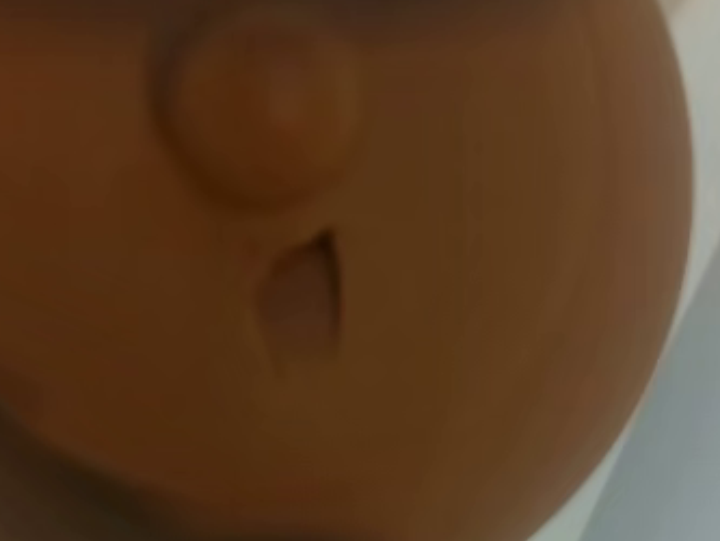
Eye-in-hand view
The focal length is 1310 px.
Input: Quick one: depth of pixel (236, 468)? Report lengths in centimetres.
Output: The range from the camera to pixel (236, 468) is 12.0 cm.
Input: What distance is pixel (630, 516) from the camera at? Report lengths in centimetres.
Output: Pixel (630, 516) lies at roughly 46.5 cm from the camera.
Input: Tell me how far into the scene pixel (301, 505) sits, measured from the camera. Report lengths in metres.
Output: Seen from the camera, pixel (301, 505) lies at a depth of 0.121 m.
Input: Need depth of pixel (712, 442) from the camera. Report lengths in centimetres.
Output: Seen from the camera, pixel (712, 442) lies at a depth of 46.1 cm.
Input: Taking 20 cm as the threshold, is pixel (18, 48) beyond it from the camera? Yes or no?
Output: no
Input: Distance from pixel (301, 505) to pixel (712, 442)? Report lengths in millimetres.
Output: The vector from pixel (712, 442) to pixel (301, 505) has a length of 364 mm.
